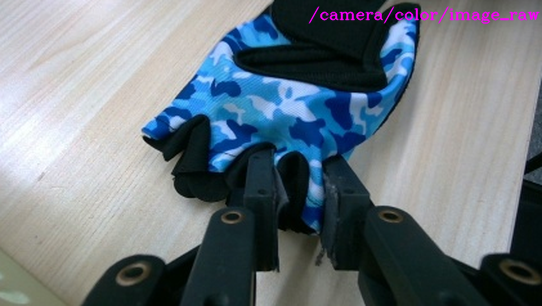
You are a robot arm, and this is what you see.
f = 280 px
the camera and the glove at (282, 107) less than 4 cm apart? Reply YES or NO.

NO

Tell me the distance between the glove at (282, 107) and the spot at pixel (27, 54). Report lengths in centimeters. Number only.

19.4

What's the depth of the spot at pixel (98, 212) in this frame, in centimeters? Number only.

12.3

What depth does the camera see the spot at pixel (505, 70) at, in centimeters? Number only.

13.1

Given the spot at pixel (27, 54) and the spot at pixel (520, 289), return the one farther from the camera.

spot at pixel (27, 54)

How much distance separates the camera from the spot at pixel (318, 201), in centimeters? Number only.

8.3

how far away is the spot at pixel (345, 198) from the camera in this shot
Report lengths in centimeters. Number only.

7.0

